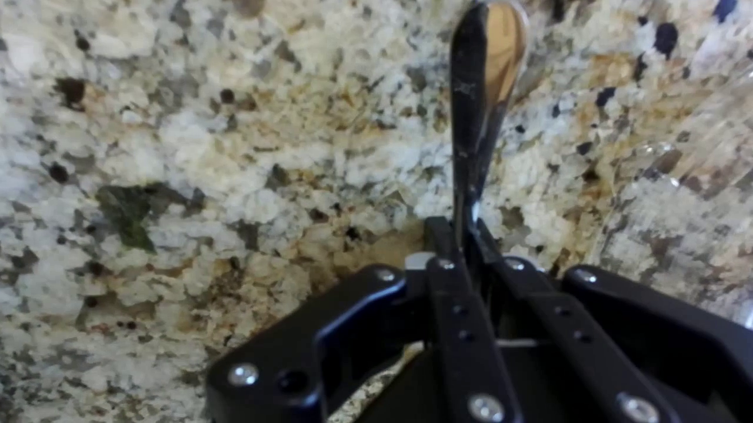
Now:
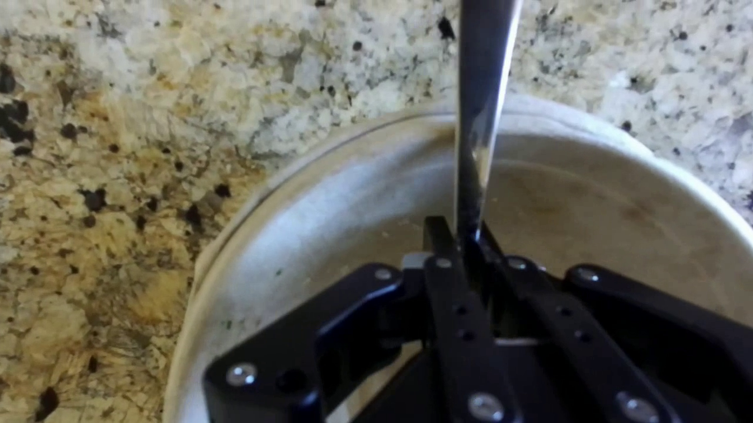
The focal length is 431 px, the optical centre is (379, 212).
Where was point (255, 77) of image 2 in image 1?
out of view
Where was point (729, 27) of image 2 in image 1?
out of view
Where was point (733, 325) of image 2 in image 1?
on the gripper
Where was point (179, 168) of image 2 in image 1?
out of view
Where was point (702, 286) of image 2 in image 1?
out of view
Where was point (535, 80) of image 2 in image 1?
out of view
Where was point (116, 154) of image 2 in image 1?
out of view
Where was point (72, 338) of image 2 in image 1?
out of view
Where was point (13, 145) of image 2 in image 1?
out of view
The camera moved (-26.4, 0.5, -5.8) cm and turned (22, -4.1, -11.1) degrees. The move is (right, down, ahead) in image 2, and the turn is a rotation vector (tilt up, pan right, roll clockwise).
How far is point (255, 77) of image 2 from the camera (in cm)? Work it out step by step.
In image 1: out of view, so can't triangulate
Estimated depth ~ 20.3 cm
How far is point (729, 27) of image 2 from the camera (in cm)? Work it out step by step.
In image 1: out of view, so can't triangulate
Estimated depth ~ 20.2 cm
